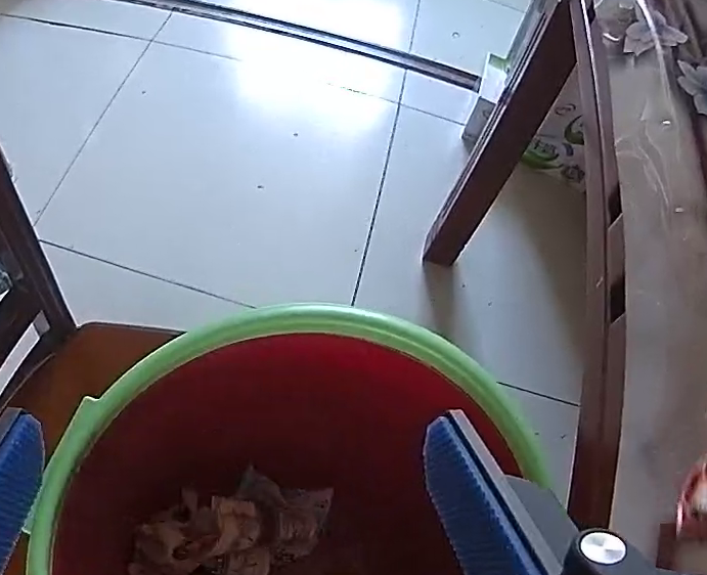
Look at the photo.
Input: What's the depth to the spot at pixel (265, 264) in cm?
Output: 109.2 cm
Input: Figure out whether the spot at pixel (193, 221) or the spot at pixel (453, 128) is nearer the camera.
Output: the spot at pixel (193, 221)
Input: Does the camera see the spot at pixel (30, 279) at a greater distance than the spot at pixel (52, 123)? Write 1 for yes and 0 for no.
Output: 0
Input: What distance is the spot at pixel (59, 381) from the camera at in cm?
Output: 49.8 cm
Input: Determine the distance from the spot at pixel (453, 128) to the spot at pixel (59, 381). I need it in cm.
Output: 108.4 cm
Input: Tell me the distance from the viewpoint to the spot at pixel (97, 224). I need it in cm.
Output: 106.1 cm
